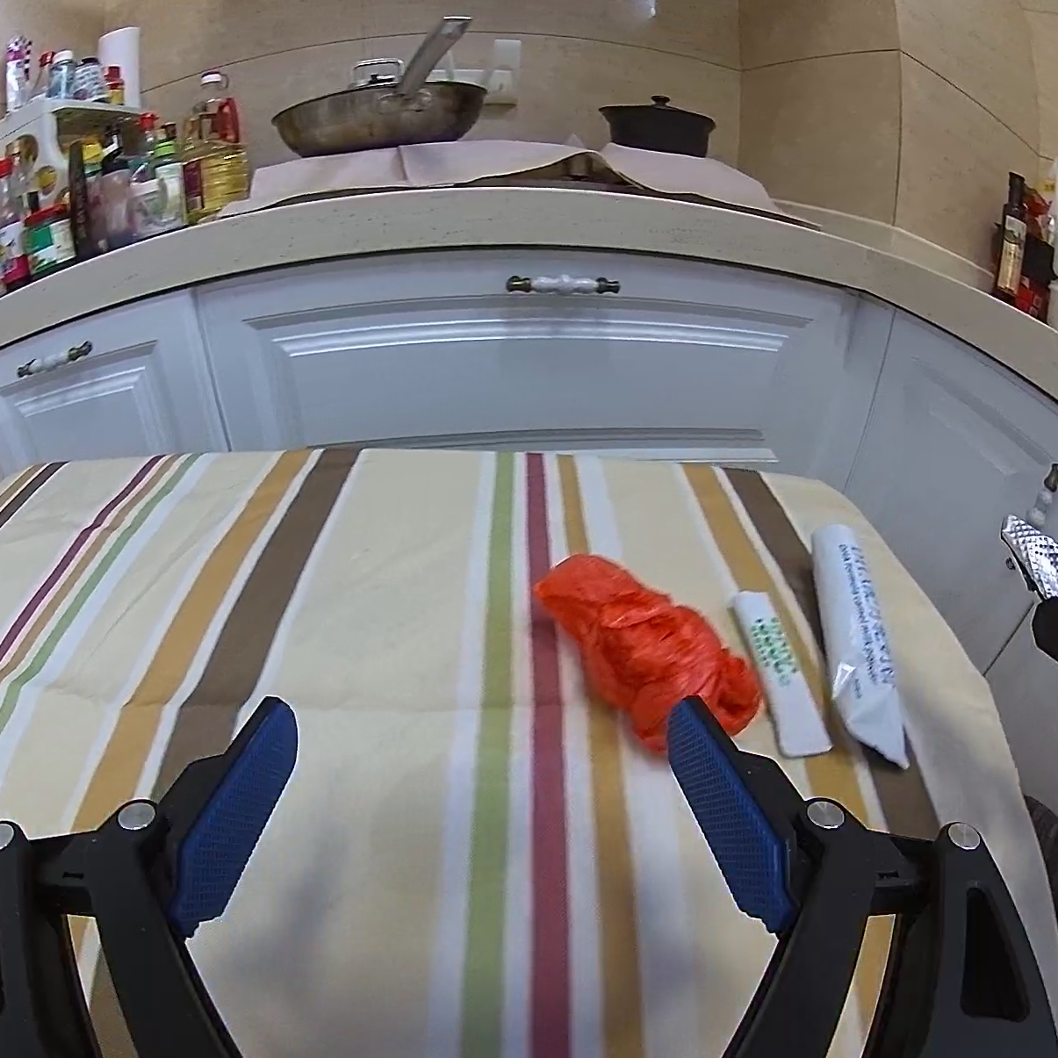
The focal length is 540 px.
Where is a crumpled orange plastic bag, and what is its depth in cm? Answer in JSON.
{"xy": [645, 655], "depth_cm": 17.3}
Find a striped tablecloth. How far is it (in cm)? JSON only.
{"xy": [130, 629], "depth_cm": 23.6}
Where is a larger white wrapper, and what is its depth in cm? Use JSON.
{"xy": [860, 637], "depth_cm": 19.6}
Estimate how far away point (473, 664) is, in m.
0.222
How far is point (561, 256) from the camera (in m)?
0.485
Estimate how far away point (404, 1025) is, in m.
0.112
